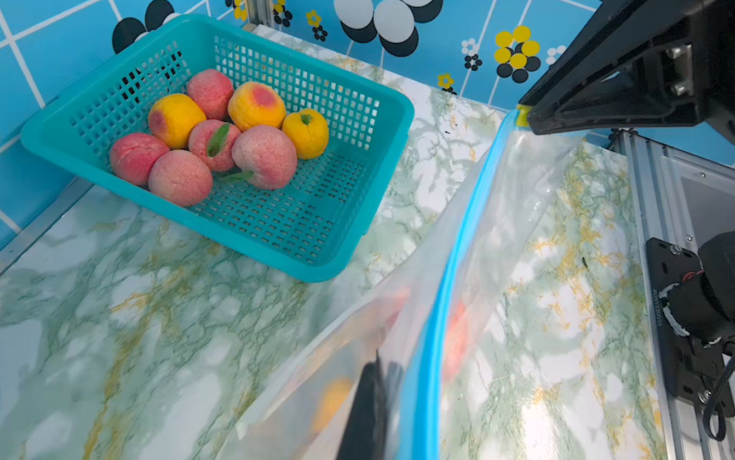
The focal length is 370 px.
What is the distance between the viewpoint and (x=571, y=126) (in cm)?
18.6

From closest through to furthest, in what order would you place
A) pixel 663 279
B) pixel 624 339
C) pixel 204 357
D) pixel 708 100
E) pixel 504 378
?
1. pixel 708 100
2. pixel 204 357
3. pixel 504 378
4. pixel 624 339
5. pixel 663 279

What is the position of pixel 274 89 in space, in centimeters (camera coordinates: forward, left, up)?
(51.1, 13.3, 19.2)

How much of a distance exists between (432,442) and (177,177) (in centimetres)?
41.9

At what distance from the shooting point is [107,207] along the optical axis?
1.489 feet

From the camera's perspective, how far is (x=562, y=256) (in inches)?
19.84

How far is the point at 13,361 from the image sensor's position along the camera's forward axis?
0.372m

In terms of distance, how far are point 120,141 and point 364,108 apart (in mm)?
298

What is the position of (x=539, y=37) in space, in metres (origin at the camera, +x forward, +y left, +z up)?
(0.576, -0.291, 0.304)

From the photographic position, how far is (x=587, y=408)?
1.363ft

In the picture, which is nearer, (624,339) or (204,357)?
(204,357)

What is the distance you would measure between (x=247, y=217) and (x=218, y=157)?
3.08 inches

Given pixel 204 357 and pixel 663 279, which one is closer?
pixel 204 357

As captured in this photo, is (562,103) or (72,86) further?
(72,86)

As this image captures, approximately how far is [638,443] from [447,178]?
34.8 cm

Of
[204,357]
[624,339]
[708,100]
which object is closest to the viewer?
[708,100]

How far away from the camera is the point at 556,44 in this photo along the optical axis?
57.7cm

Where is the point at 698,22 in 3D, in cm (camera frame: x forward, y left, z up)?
(13.7, -13.5, 7.9)

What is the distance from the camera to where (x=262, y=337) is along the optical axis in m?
0.409

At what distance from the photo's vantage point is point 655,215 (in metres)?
0.560

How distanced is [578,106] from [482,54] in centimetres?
51.8

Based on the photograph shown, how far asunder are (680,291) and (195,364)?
554 millimetres

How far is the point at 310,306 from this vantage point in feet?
1.411
